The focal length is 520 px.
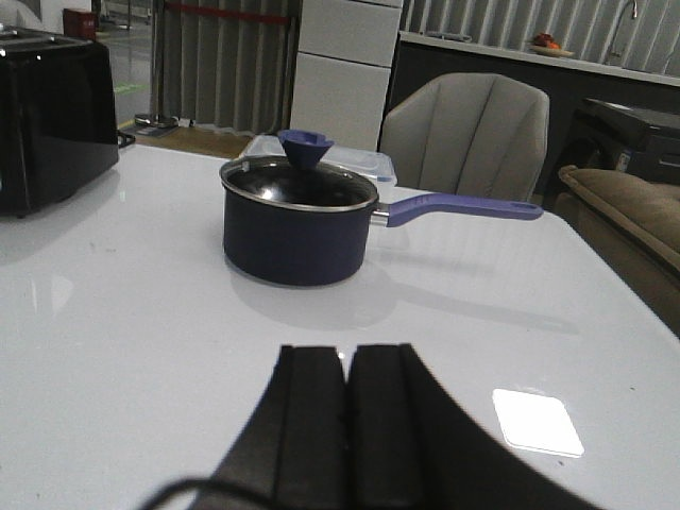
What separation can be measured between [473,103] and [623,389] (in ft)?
4.201

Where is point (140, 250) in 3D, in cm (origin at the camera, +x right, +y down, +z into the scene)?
(-21.1, 0.8, 56.6)

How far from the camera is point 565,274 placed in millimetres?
680

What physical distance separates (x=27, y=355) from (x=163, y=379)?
10.2cm

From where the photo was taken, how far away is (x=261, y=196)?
51.9 cm

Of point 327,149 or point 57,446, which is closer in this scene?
point 57,446

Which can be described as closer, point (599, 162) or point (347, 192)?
point (347, 192)

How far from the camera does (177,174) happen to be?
809 millimetres

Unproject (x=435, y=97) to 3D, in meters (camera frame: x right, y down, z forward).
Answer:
(0.303, -0.448, 1.616)

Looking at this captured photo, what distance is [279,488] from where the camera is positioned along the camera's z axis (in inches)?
2.91

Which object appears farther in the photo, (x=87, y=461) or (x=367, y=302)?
(x=367, y=302)

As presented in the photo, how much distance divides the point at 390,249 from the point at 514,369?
0.245 meters

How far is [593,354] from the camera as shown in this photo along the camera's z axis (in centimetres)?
51.0

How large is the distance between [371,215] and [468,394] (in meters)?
0.222

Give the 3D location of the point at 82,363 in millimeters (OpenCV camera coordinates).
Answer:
(-188, 89, 389)

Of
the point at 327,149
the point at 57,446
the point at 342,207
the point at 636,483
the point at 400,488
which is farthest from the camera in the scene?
the point at 327,149

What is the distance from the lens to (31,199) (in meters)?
0.577

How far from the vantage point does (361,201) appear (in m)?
0.548

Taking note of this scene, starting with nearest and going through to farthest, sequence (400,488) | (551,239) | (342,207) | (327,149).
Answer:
(400,488)
(342,207)
(327,149)
(551,239)

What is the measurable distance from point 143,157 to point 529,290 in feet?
2.053

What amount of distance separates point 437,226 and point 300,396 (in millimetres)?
700

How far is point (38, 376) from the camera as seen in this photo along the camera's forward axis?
0.370 metres

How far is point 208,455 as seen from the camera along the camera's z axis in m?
0.330
